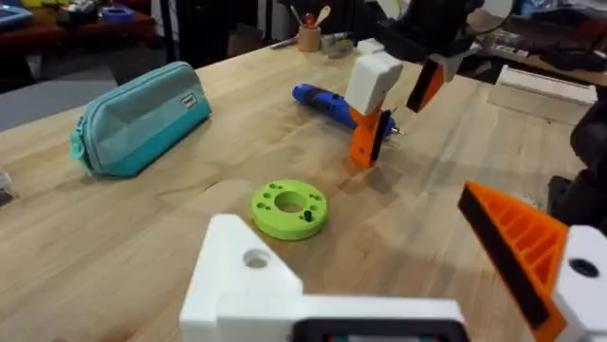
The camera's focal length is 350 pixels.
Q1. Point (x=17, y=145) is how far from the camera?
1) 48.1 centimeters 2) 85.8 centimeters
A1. 1)

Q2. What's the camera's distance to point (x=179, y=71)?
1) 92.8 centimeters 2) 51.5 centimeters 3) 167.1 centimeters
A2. 2)

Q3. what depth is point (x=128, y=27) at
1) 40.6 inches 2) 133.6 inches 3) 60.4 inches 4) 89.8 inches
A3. 3)

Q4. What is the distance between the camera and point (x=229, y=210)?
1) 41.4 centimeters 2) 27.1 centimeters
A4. 1)

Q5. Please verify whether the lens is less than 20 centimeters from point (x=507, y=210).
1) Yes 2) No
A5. 1)

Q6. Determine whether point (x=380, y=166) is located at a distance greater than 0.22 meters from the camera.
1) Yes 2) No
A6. 1)

